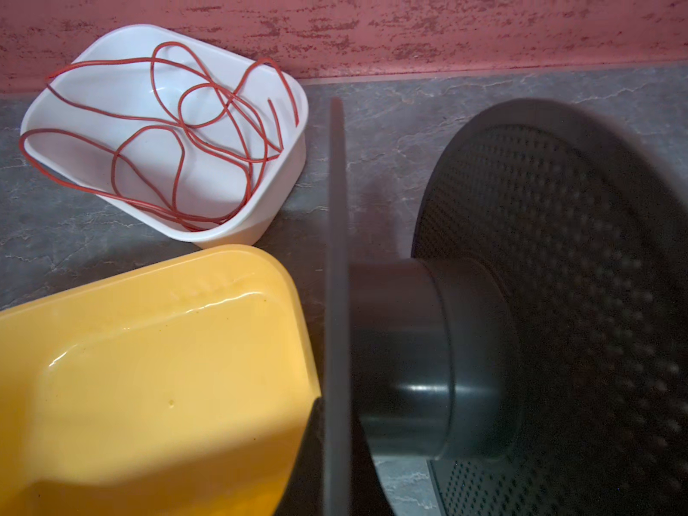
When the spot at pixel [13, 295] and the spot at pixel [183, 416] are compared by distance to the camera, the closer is the spot at pixel [183, 416].
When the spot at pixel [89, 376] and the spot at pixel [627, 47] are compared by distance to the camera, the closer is the spot at pixel [89, 376].
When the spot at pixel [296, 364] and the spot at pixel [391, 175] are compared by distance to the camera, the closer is the spot at pixel [296, 364].
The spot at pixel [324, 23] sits 29.8 centimetres from the camera.
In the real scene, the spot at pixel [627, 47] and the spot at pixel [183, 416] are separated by 56.5 centimetres, point to point.
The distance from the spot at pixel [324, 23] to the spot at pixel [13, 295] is 39.5 centimetres.
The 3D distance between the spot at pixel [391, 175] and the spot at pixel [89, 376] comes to 31.1 centimetres.
